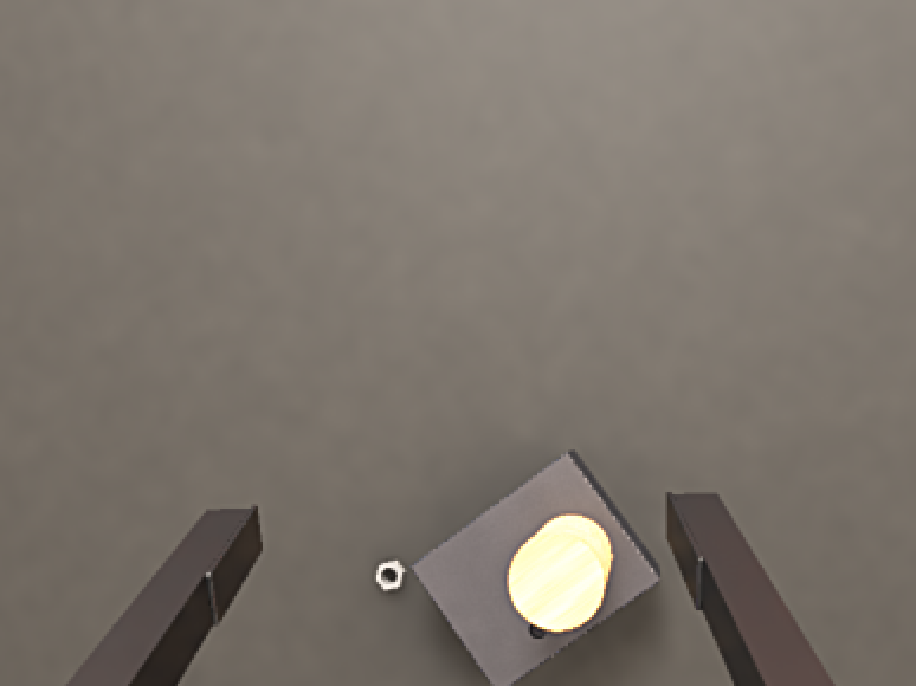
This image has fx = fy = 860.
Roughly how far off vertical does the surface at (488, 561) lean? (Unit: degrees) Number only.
90

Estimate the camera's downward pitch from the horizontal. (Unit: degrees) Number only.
76

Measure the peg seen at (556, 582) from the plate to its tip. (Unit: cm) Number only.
5

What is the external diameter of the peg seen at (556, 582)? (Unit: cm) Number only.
3

